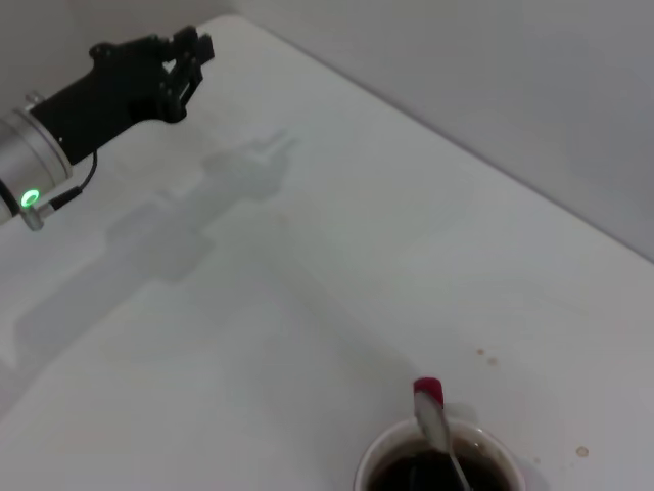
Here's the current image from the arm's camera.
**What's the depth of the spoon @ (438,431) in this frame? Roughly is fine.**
316 mm

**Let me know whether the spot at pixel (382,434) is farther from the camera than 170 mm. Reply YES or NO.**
YES

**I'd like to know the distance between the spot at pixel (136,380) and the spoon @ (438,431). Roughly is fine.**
232 mm

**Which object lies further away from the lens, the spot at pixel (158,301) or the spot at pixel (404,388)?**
the spot at pixel (158,301)

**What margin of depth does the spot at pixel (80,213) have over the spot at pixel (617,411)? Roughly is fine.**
174 mm

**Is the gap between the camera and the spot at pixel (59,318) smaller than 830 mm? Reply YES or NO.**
YES

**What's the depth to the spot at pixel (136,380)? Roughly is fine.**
444 mm

